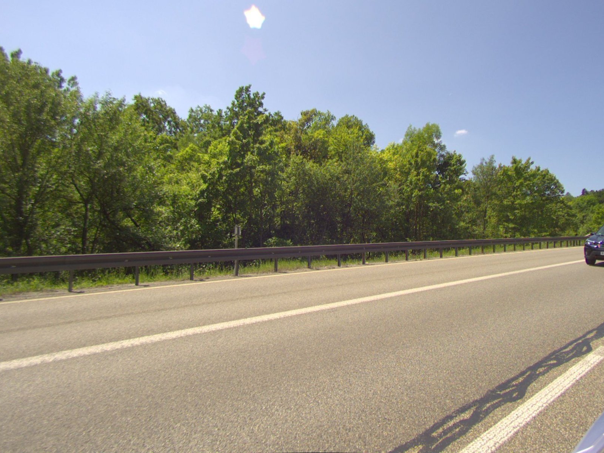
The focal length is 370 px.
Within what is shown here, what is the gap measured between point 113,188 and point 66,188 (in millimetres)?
1901

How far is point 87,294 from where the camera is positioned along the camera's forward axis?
7.62m

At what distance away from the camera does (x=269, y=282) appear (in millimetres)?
9174

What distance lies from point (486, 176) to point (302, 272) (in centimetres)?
3242

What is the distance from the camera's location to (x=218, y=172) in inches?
722

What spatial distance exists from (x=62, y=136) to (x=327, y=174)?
13.4 meters

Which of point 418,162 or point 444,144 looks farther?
point 444,144

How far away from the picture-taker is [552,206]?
4046cm

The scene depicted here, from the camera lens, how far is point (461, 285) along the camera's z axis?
877cm

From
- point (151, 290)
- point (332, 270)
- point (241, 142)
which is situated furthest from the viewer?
point (241, 142)

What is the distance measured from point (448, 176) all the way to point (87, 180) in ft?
89.6

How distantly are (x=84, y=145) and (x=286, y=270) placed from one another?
9.68 meters

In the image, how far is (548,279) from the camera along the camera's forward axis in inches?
389

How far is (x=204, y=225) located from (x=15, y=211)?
8186mm

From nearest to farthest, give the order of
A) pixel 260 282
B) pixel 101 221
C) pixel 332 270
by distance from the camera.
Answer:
pixel 260 282
pixel 332 270
pixel 101 221

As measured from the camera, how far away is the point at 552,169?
140 ft

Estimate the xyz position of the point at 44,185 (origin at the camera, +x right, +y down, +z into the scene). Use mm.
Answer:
(-8503, -1294, 12782)

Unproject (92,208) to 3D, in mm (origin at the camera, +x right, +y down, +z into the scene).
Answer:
(-9292, -777, 17090)

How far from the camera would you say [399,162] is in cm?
2936

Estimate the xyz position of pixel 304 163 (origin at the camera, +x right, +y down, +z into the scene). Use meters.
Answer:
(0.19, -3.67, 22.69)

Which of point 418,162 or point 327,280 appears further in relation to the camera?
point 418,162

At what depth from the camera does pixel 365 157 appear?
2290 cm

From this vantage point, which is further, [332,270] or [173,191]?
[173,191]
